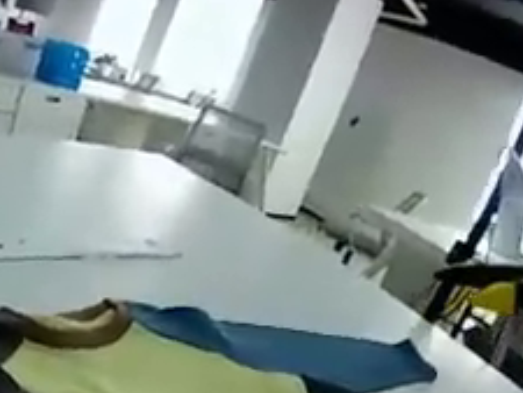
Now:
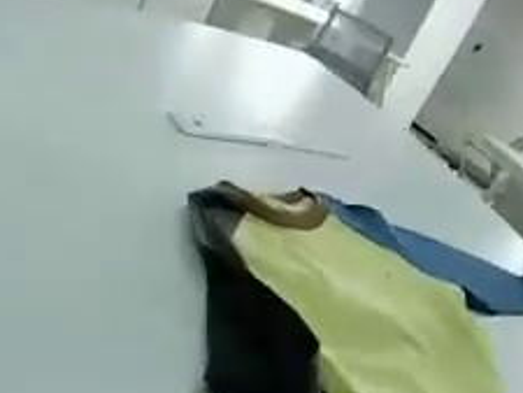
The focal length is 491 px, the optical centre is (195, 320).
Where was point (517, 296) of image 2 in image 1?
[387, 368]
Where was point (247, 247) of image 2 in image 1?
[18, 379]
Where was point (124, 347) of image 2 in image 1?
out of view
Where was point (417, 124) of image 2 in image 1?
[304, 207]
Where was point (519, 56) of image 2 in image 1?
[397, 121]
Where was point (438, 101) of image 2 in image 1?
[321, 181]
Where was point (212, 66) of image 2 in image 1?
[41, 181]
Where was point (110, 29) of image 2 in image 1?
out of view
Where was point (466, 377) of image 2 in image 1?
out of view
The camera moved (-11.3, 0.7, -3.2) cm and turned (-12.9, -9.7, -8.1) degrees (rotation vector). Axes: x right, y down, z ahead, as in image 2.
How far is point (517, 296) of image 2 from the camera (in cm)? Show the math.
Match in image 1: (387, 368)
Lens distortion: too large to triangulate
Depth by eye ≈ 59.5 cm
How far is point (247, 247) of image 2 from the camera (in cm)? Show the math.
Match in image 1: (18, 379)
Lens distortion: too large to triangulate
Depth by eye ≈ 39.4 cm
